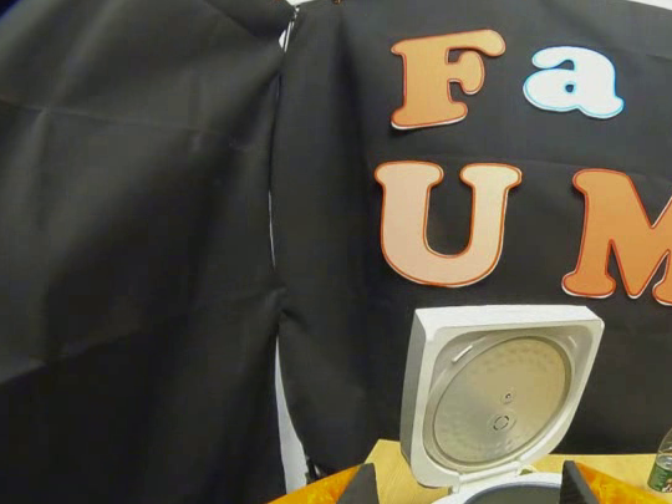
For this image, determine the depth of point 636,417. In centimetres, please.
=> 62.7 cm
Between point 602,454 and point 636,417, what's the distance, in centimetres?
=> 13.7 cm
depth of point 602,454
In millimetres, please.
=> 654 mm
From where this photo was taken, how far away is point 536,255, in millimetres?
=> 751 mm
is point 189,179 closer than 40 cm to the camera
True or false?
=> false
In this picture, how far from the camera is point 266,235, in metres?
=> 1.010 m
